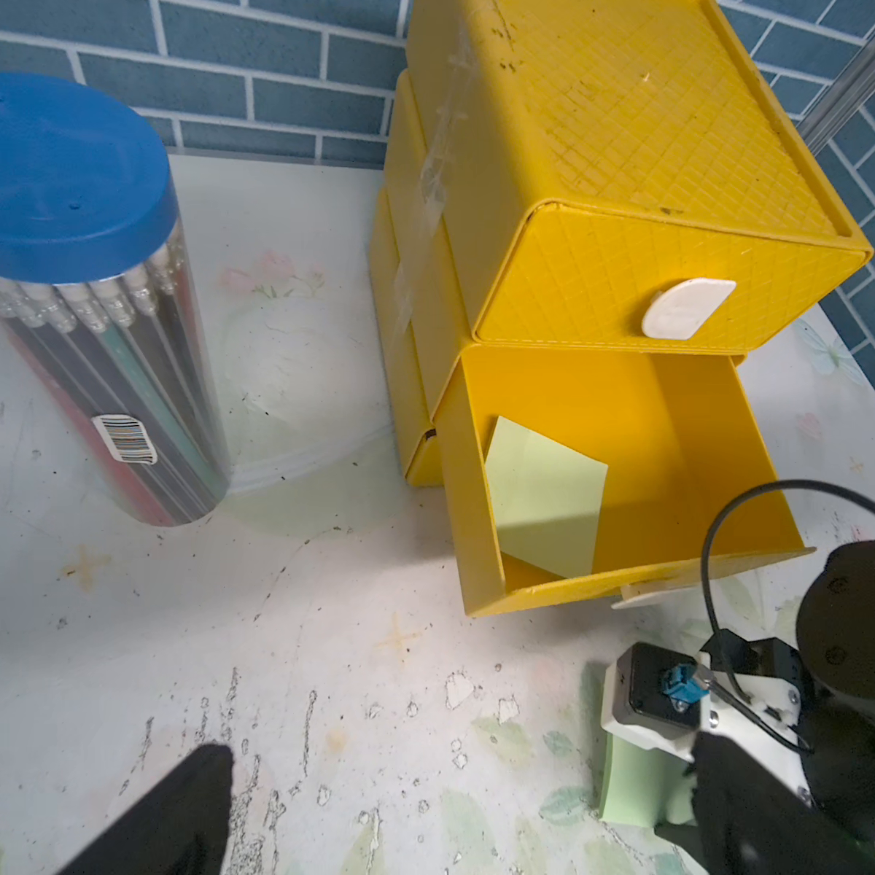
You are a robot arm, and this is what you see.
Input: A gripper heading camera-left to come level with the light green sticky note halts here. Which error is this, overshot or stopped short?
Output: overshot
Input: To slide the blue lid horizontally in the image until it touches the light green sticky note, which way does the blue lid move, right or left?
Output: right
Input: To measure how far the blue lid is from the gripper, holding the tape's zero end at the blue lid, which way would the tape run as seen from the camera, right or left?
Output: right
